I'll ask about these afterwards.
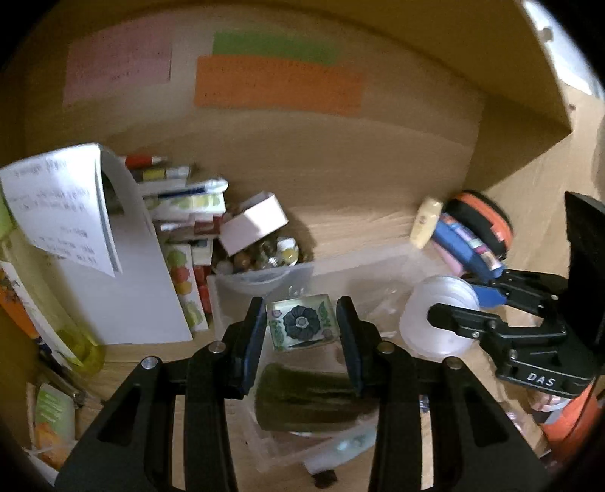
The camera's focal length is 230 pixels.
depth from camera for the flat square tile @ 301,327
About 11.3 cm
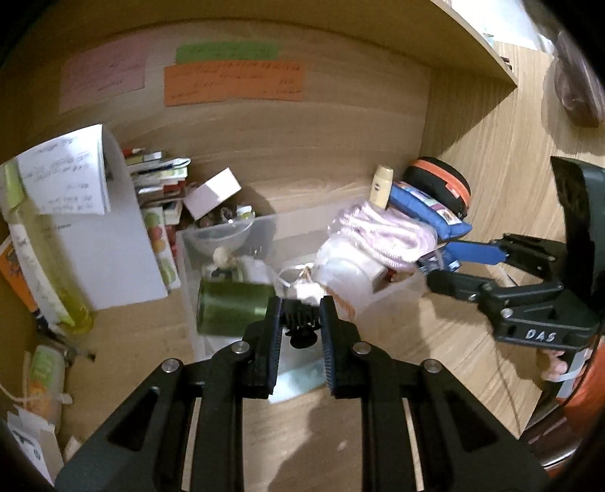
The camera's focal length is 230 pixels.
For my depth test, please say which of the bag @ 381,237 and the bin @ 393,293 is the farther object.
The bag
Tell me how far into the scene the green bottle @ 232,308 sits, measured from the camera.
About 13.8 cm
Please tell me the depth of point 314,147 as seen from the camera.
About 37.6 cm
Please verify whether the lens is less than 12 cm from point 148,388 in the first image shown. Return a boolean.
True
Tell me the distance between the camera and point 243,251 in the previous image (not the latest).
About 24.3 cm
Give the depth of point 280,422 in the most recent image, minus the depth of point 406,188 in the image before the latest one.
-22.6 cm
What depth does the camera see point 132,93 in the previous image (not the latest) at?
About 16.0 cm
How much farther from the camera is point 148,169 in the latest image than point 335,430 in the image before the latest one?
11.1 cm
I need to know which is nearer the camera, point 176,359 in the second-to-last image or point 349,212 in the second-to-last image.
Point 176,359 in the second-to-last image
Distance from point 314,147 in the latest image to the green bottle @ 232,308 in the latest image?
About 32.2 cm
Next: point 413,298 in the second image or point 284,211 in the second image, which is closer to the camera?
Point 413,298 in the second image
